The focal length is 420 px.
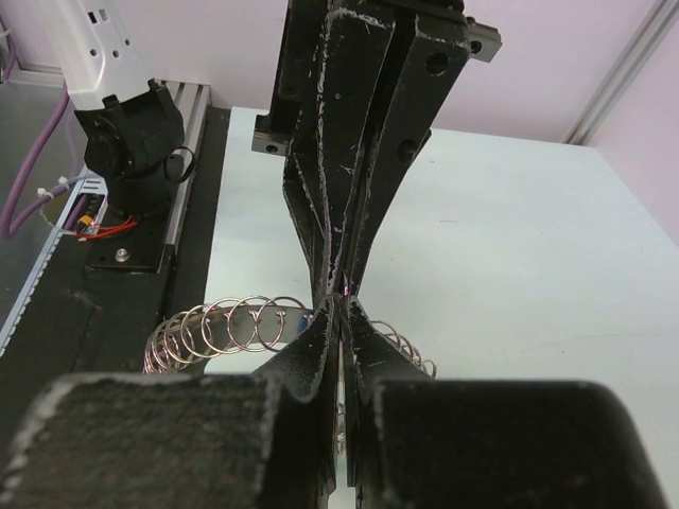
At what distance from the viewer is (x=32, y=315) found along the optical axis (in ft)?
1.263

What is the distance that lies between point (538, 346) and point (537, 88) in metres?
0.527

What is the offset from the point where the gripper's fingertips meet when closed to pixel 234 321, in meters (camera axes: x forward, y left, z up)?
(0.034, 0.047, -0.012)

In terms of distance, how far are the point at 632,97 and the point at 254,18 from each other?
664 mm

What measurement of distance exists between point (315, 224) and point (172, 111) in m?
0.311

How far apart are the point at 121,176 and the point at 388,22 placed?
0.371 m

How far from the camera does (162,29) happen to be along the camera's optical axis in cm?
63.8

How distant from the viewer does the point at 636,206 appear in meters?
0.698

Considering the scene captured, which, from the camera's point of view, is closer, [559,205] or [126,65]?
[126,65]

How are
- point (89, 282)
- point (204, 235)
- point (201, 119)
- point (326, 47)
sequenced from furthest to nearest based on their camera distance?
point (201, 119), point (204, 235), point (89, 282), point (326, 47)

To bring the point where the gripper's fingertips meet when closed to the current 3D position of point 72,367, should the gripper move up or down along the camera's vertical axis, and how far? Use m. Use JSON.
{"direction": "down", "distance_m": 0.081}

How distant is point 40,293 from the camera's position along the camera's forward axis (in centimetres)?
40.1

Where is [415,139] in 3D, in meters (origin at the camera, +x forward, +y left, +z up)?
(0.158, -0.027, 0.045)

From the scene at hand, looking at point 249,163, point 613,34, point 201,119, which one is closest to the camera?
point 249,163

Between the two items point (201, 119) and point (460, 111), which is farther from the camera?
point (460, 111)

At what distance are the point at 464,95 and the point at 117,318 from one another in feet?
2.216

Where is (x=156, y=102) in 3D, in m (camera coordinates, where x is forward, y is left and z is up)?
(0.403, 0.184, 0.151)

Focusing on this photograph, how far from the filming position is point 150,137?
15.82 inches

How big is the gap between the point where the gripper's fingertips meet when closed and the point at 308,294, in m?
0.317

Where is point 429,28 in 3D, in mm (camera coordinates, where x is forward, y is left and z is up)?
(134, -28, 75)

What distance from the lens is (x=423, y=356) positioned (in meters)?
0.437

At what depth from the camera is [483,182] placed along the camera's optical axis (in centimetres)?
66.4

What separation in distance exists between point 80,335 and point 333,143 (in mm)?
349

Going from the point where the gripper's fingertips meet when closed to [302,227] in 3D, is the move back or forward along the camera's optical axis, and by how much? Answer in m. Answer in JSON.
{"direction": "forward", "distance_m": 0.055}

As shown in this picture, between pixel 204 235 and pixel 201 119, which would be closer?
pixel 204 235

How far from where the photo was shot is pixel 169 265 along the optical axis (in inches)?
17.66

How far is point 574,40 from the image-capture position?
0.706m
